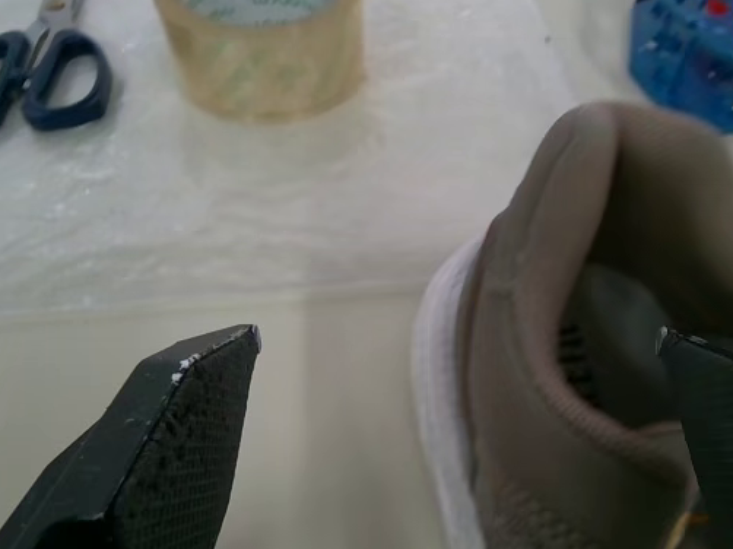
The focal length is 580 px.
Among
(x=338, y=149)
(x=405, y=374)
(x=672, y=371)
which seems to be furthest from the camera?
(x=338, y=149)

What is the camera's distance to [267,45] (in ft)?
0.898

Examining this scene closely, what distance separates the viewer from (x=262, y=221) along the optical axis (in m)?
0.242

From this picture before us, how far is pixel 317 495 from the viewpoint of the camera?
171 millimetres

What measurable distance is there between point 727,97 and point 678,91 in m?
0.024

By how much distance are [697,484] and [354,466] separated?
0.109m

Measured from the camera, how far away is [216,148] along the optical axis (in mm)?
271

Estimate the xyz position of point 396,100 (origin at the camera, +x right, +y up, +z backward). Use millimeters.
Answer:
(16, 88, -297)

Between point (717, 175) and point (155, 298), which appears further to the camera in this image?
point (155, 298)

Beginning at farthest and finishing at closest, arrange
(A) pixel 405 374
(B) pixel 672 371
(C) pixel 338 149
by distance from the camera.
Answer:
(C) pixel 338 149, (A) pixel 405 374, (B) pixel 672 371

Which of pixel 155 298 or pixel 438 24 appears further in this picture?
pixel 438 24

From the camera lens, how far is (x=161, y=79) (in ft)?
0.995

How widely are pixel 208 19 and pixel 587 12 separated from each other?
0.736ft

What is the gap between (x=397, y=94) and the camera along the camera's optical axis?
11.84 inches

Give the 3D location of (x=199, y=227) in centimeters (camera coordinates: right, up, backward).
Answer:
(-6.7, 1.9, -24.0)

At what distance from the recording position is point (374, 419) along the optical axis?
186 mm

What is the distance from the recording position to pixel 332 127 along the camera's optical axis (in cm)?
28.3

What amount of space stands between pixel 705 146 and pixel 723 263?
2.5 cm

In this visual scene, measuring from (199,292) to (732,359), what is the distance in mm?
182

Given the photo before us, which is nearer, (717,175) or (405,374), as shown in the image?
(717,175)

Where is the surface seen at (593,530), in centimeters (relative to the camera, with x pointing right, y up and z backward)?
(4.0, -4.5, -9.7)

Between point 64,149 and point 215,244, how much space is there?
93 millimetres

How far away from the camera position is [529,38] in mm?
332
